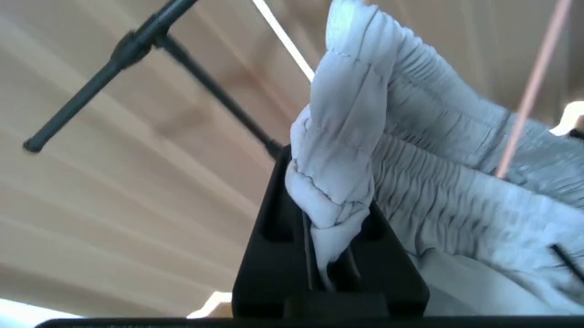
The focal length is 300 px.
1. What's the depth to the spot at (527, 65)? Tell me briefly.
Maybe 863 mm.
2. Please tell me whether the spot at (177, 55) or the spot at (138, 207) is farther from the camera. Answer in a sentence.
The spot at (138, 207) is deeper.
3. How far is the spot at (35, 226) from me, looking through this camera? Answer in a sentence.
That's 935 mm.
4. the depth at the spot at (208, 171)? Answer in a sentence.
The spot at (208, 171) sits about 911 mm away.
